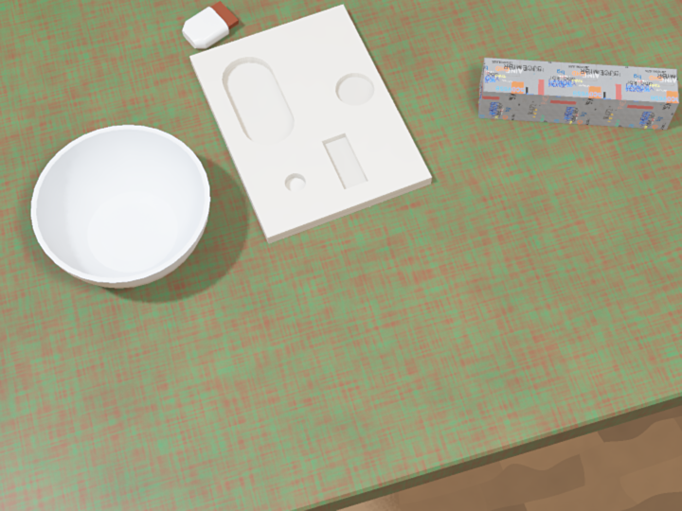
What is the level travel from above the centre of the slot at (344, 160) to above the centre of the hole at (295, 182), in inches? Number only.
1.5
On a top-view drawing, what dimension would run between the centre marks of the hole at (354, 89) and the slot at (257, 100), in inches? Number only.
2.7
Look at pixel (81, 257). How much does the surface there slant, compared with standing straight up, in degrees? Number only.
43
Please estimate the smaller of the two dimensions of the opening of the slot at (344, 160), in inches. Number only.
0.7
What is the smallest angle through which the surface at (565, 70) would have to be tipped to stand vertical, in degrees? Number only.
90
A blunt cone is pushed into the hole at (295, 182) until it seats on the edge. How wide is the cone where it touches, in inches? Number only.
0.6
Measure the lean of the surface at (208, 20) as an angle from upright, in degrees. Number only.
90
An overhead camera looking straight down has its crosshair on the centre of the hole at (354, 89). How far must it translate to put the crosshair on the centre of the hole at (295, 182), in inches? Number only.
3.4
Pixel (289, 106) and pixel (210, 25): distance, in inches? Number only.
3.5
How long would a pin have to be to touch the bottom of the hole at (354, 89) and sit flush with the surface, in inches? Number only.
0.2
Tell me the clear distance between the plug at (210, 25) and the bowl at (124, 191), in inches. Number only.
4.0
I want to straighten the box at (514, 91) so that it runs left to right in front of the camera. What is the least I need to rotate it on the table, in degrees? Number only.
5
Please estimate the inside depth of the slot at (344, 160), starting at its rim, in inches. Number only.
0.2
